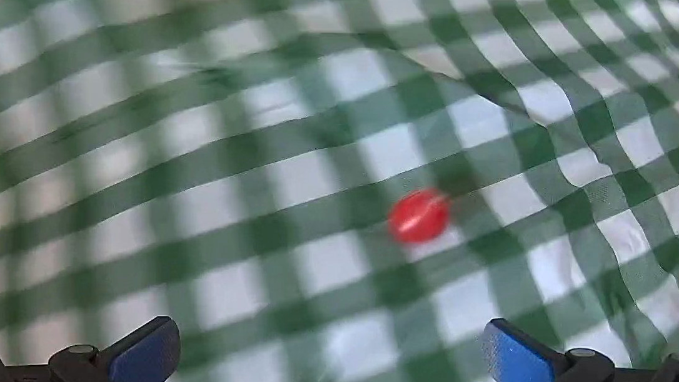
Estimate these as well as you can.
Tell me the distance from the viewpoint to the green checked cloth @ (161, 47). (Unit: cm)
29.0 centimeters.
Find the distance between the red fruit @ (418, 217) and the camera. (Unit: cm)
25.6 centimeters.
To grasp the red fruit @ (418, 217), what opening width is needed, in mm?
35 millimeters.
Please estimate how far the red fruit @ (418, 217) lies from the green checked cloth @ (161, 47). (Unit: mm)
204 millimeters.
